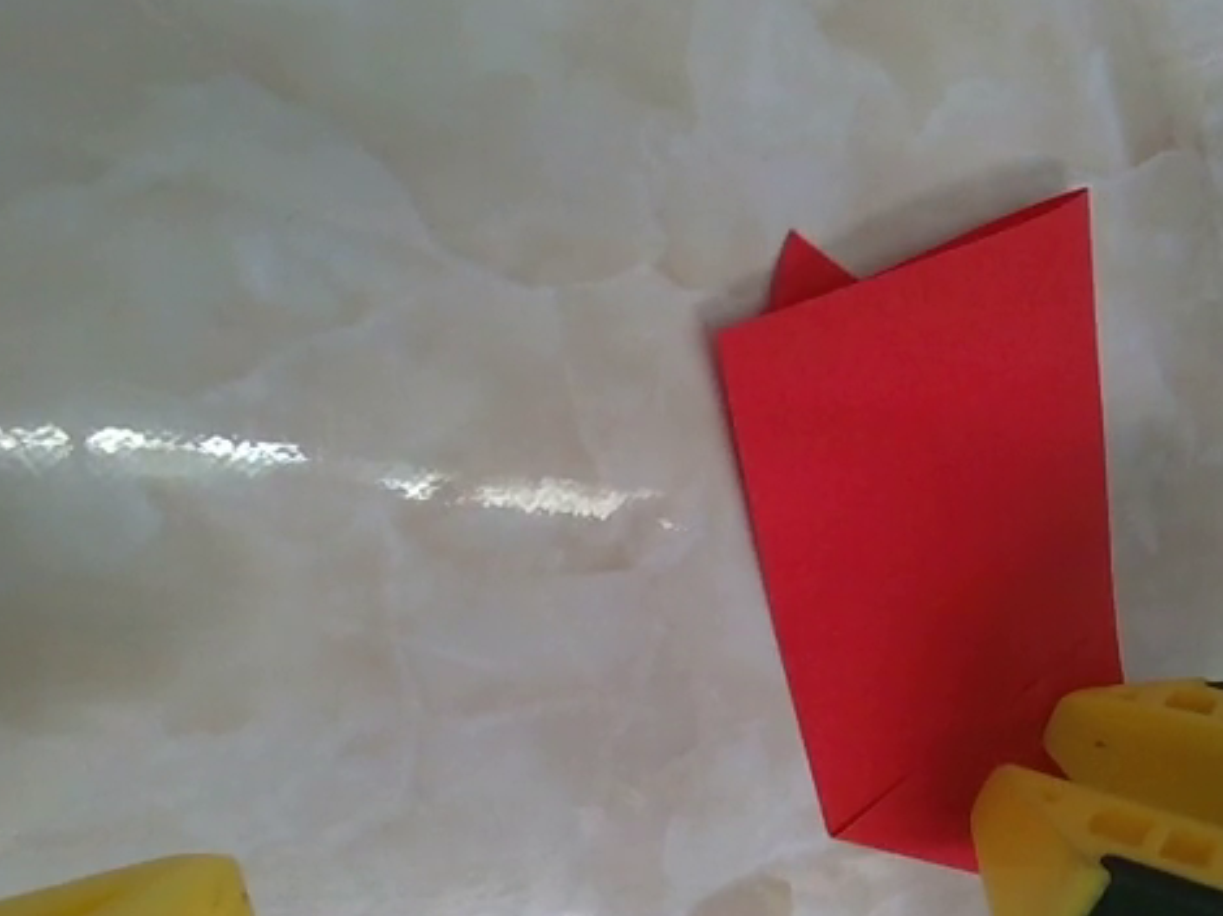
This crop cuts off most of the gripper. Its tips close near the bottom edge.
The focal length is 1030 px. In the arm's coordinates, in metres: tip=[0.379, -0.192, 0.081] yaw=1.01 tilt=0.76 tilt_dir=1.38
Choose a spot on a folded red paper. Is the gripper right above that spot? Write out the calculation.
Folded red paper: pixel (940, 558)
Spot straight below the gripper: (450, 717)
Offset right in the image ≈ 0.098 m
Offset up in the image ≈ 0.009 m
Image right, in the arm's axes = (cos(yaw), sin(yaw)) = (cos(1.01), sin(1.01)) = (0.532, 0.847)
Image up, in the arm's axes = (-sin(yaw), cos(yaw)) = (-0.847, 0.532)
Move = offset right × image right + offset up × image up = 0.098 × (0.532, 0.847) + 0.009 × (-0.847, 0.532) = (0.045, 0.088) m
New position = tip + move = (0.379, -0.192) + (0.045, 0.088) = (0.424, -0.104) m
Distance to move = √(0.045² + 0.088²) = 0.099 m
Lined up (within 0.02 m)? 0.099 ≥ 0.02, so no
